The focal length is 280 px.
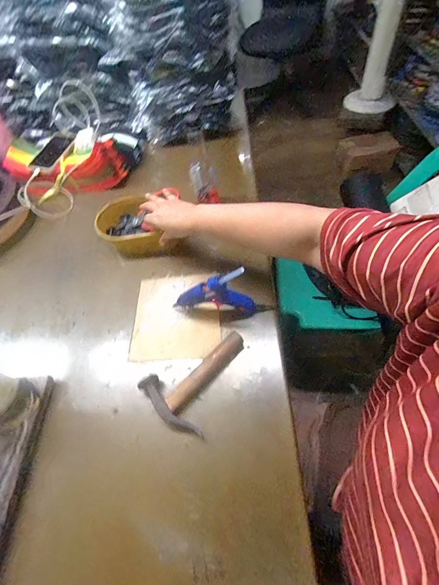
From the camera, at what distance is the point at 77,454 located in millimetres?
410

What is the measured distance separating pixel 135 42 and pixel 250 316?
66.3 cm

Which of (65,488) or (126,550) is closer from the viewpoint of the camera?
(126,550)

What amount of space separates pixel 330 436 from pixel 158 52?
87.7 cm

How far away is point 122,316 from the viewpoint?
1.760 feet

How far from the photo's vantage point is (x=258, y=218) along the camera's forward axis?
412 mm

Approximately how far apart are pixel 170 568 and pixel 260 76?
268.2cm

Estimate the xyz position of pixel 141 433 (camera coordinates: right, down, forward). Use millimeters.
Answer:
(-116, 208, 419)

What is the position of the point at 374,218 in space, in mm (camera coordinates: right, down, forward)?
(169, -81, 310)

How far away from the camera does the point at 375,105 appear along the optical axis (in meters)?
1.649

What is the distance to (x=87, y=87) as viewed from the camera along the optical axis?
0.737m

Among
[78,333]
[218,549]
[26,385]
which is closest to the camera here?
[218,549]

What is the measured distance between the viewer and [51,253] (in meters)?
0.650

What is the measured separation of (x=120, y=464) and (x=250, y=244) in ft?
1.212

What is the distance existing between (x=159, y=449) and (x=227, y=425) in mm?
103

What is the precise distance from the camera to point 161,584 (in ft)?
1.072

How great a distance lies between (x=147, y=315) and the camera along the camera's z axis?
0.530 meters

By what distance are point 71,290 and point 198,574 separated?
51.1 centimetres

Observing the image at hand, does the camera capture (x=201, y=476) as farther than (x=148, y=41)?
No

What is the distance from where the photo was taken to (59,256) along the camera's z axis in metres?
0.647

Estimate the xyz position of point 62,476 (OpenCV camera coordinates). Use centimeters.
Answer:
(-21.9, 25.5, 39.3)

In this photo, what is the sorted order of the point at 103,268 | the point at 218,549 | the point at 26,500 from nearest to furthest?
the point at 218,549
the point at 26,500
the point at 103,268

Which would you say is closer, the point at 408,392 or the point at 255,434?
the point at 408,392
